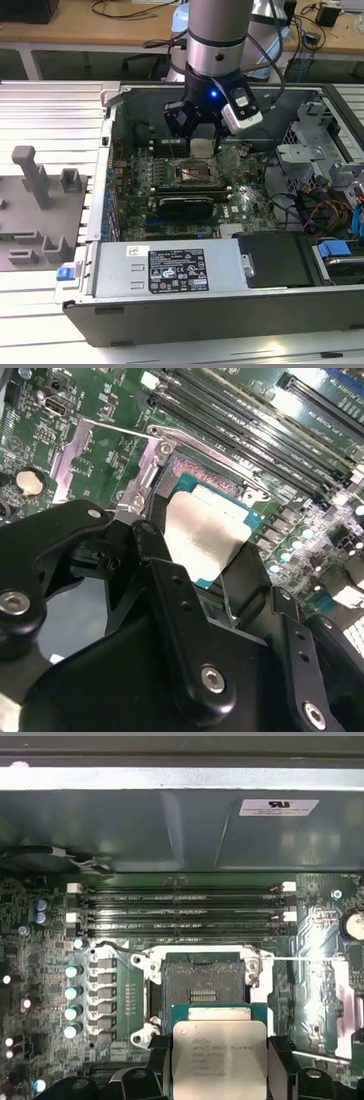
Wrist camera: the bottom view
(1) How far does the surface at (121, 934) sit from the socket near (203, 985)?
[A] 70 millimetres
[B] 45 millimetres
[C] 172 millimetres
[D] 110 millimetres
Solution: A
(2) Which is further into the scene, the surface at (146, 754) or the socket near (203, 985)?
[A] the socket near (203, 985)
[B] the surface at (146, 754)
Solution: A
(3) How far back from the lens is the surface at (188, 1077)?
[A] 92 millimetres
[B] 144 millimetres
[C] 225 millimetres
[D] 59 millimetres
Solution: B
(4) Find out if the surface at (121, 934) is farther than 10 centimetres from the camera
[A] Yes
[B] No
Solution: A
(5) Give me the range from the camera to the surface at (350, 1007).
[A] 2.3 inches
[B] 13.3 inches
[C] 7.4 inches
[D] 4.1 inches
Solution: C
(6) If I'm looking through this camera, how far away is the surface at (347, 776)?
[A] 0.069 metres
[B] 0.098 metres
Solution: B
